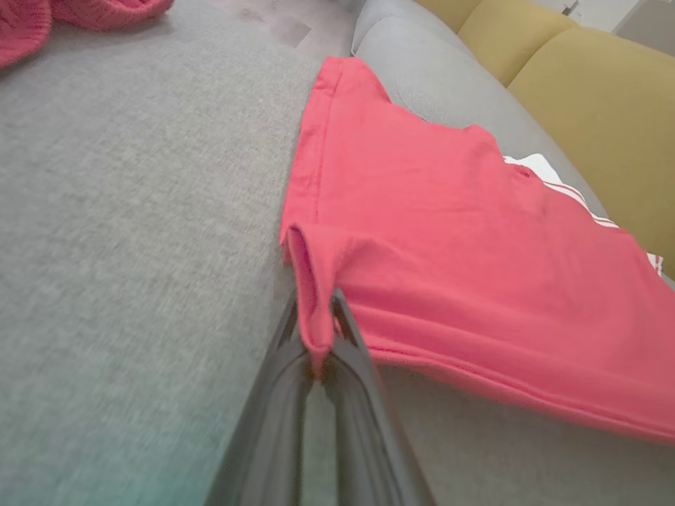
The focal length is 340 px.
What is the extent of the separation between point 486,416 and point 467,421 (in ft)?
0.040

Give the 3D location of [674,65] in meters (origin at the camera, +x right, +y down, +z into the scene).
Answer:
(0.828, -0.463, 0.864)

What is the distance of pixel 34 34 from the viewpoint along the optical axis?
146mm

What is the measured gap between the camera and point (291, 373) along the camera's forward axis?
0.073 metres

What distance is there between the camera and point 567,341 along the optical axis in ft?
0.597

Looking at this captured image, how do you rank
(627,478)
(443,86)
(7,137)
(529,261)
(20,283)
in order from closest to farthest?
1. (20,283)
2. (7,137)
3. (627,478)
4. (529,261)
5. (443,86)

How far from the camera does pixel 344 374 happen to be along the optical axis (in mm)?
74

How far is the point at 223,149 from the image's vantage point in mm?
167

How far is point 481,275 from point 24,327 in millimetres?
198

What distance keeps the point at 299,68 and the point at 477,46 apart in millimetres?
2073

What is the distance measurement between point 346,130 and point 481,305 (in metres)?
0.141

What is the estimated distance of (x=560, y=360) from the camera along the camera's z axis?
0.154 metres

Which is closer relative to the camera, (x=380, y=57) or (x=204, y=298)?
(x=204, y=298)

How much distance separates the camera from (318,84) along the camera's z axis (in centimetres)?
25.5

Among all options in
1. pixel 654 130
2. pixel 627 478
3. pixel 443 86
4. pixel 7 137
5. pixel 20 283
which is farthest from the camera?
pixel 654 130

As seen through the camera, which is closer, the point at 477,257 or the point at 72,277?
the point at 72,277

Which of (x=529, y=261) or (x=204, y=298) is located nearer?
(x=204, y=298)

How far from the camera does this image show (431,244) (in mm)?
194

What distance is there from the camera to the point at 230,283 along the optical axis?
0.408 feet

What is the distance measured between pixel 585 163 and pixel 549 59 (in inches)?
24.57

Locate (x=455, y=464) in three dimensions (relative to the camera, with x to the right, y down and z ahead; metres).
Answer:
(0.044, 0.078, 0.125)

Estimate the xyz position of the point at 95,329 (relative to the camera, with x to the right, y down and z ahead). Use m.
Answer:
(-0.071, 0.023, 0.095)

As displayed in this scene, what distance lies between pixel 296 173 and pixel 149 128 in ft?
0.232
